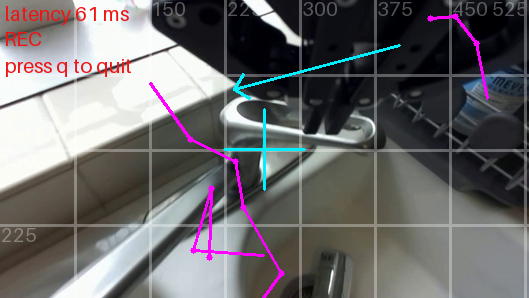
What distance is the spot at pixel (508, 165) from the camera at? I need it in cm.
approx. 29.6cm
